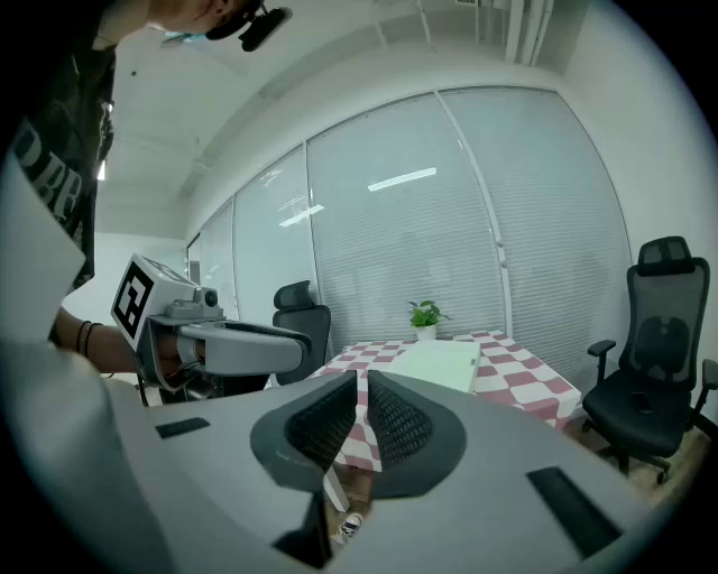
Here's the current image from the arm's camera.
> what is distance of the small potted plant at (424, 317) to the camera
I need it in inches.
approximately 30.1 in
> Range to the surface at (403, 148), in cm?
approximately 89.6 cm
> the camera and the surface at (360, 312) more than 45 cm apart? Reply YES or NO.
YES
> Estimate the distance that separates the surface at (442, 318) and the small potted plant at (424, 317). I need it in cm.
approximately 17.4 cm
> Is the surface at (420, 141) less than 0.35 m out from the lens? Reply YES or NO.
NO
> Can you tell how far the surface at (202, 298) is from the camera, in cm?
approximately 13.5 cm
